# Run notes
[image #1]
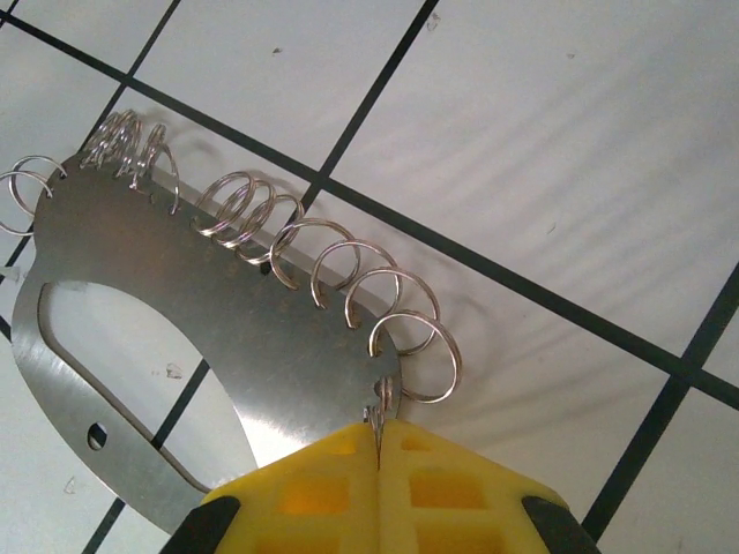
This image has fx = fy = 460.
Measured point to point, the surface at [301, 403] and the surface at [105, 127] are 12.8 centimetres apart.
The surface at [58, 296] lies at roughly 15.6 centimetres from the camera.
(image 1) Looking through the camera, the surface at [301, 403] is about 11.6 centimetres away.
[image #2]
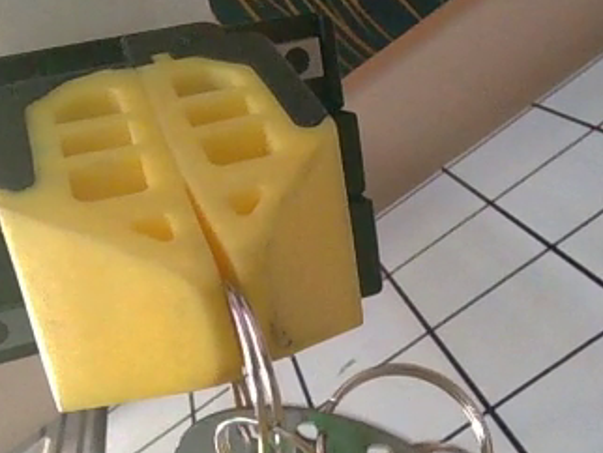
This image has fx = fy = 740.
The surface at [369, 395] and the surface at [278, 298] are 41.8 centimetres apart.
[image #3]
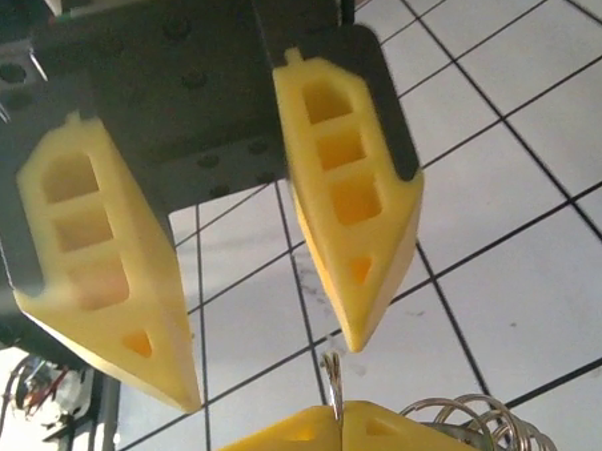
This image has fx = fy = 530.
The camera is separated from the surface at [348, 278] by 10.9 centimetres.
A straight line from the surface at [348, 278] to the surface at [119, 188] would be 5.2 centimetres long.
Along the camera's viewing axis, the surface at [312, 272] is 42.0 centimetres out.
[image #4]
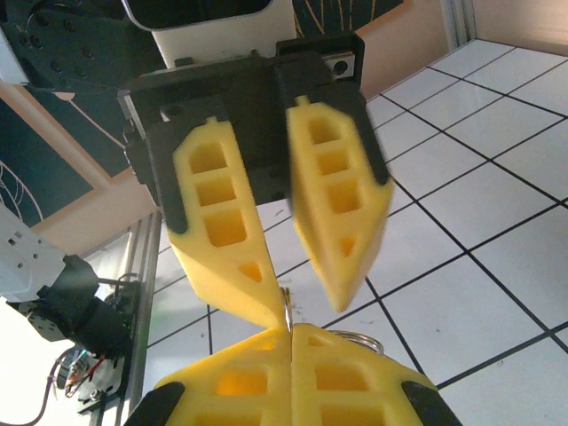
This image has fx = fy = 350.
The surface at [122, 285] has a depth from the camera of 54.1 centimetres.
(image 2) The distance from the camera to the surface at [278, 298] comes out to 9.4 centimetres.
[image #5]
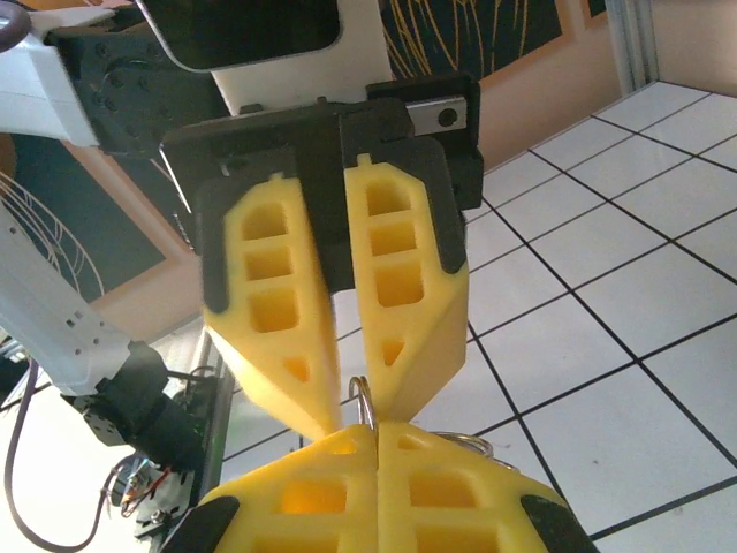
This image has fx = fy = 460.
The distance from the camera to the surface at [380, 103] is 12.8 centimetres.
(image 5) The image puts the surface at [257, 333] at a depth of 9.8 centimetres.
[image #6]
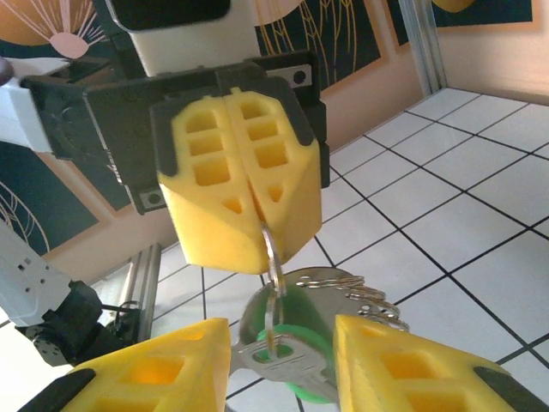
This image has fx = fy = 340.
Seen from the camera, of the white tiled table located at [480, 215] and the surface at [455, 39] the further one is the surface at [455, 39].
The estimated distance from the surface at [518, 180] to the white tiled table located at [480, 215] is 7.3 centimetres.
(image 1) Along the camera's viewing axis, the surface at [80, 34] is 18.9 centimetres out.
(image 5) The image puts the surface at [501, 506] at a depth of 6.0 centimetres.
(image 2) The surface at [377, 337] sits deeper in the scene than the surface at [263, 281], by 45.3 centimetres.
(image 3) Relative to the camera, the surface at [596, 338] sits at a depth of 26.9 centimetres.
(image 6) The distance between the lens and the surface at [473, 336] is 30.4 centimetres.
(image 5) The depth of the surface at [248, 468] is 46.0 centimetres.
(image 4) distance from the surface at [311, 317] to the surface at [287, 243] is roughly 12.8 centimetres
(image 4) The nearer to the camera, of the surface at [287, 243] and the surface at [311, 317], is the surface at [311, 317].
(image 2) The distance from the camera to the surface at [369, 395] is 49.6 centimetres.
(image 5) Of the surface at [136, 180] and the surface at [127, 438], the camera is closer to the surface at [127, 438].
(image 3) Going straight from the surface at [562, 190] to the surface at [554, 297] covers 7.6 centimetres.
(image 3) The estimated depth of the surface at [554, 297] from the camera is 29.5 centimetres.
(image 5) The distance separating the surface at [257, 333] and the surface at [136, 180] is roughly 68.0 centimetres.
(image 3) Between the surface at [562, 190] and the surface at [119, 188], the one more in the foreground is the surface at [119, 188].
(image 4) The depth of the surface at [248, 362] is 7.1 centimetres.
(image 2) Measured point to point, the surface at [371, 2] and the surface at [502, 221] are 25.3 centimetres apart.
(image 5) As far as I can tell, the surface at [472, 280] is 51.2 centimetres from the camera.
